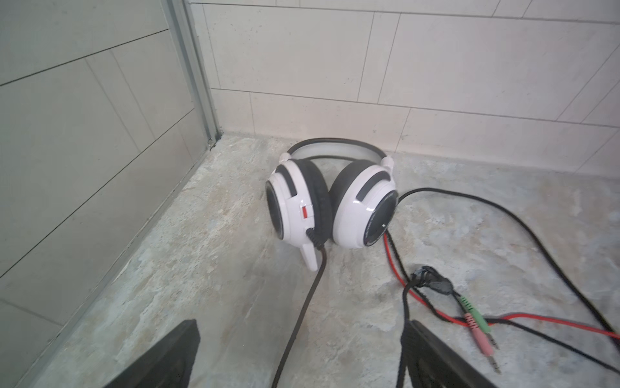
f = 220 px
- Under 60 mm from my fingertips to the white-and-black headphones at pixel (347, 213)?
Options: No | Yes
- No
